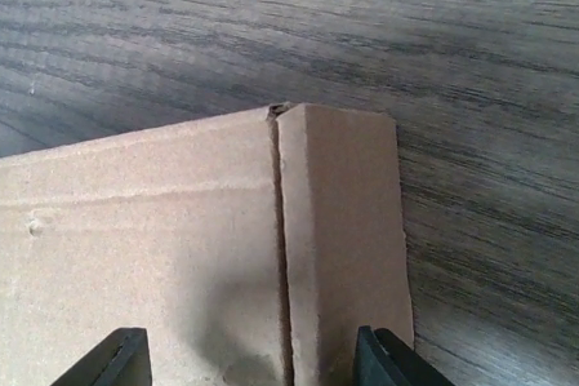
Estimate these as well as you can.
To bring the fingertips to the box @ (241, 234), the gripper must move 2 mm to the left, 21 mm up and 10 mm forward.
